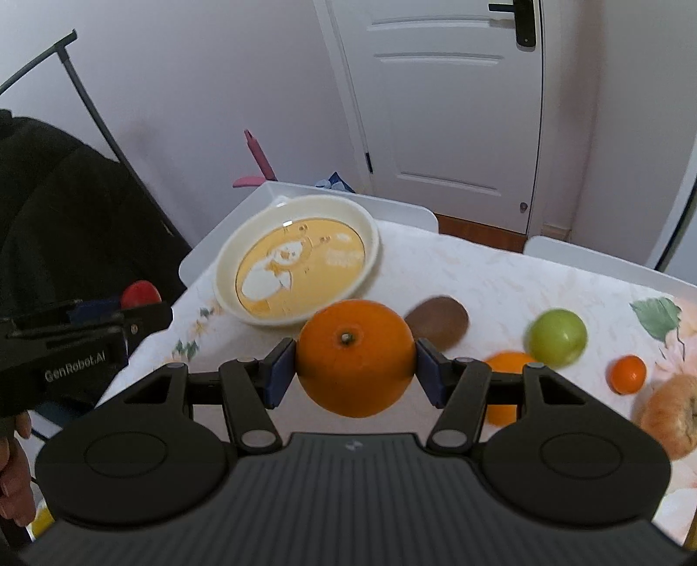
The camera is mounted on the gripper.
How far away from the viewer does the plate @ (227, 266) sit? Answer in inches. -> around 15.2 inches
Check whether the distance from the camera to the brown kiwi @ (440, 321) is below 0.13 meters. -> no
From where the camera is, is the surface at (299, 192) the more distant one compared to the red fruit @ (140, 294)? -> yes
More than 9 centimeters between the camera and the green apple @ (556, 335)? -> yes
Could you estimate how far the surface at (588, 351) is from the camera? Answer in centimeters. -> around 23.6 centimeters
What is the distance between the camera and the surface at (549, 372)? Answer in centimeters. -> around 7.9 centimeters
